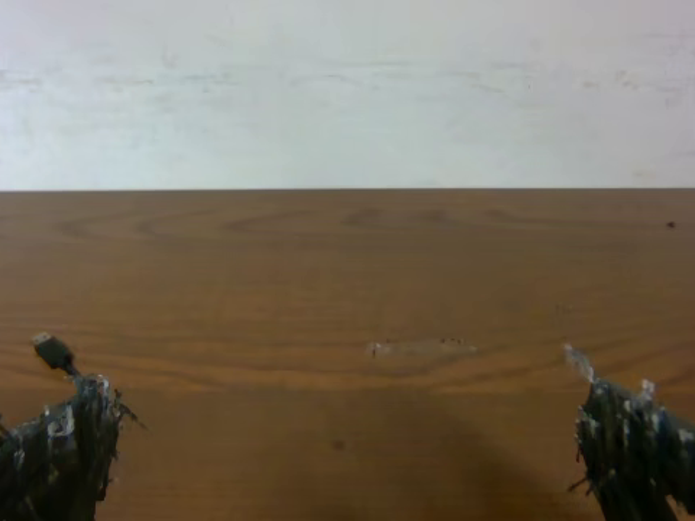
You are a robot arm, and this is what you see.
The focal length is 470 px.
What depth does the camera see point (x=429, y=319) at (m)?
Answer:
0.392
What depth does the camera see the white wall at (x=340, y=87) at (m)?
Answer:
0.555
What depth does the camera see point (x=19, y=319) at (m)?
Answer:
0.390
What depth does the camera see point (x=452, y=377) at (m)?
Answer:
0.338
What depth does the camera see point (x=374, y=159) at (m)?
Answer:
0.600
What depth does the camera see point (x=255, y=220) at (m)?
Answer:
0.546
